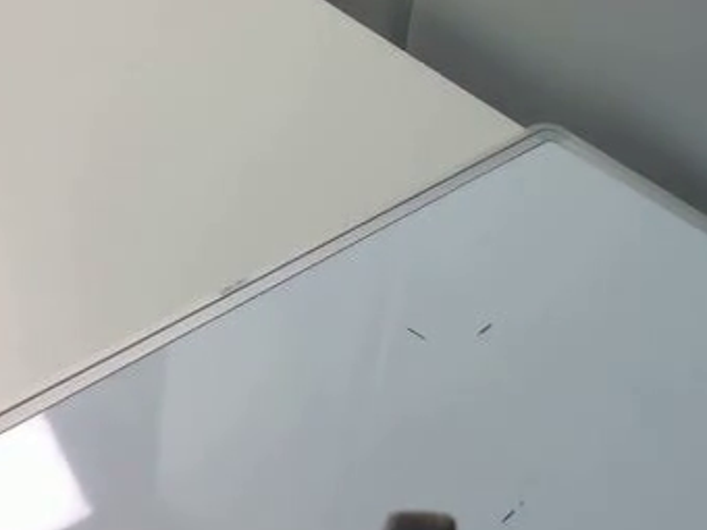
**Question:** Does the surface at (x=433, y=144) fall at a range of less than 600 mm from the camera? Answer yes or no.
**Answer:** no

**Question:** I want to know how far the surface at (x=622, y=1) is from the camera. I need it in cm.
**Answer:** 87.1 cm

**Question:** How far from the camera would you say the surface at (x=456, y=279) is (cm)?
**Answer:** 76.8 cm

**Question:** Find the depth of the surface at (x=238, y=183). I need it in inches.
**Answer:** 32.8 in

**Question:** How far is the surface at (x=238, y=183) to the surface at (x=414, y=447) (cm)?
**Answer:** 25.1 cm

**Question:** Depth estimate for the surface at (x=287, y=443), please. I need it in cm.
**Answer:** 65.3 cm

